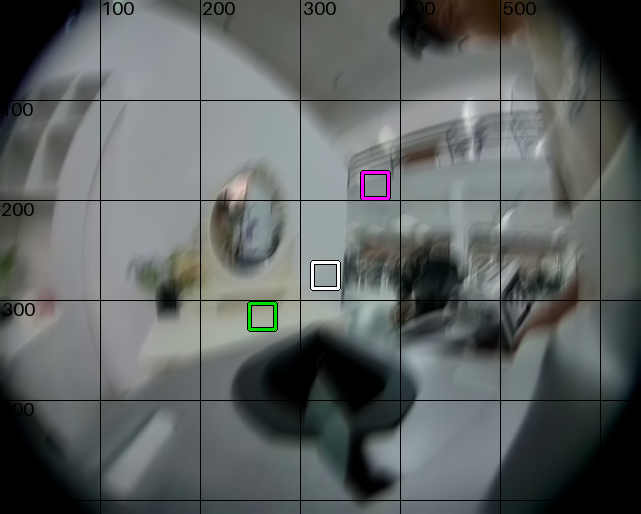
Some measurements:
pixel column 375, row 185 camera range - 334.1 centimeters
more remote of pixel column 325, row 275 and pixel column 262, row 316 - pixel column 325, row 275
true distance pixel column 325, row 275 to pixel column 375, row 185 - 301.1 centimeters
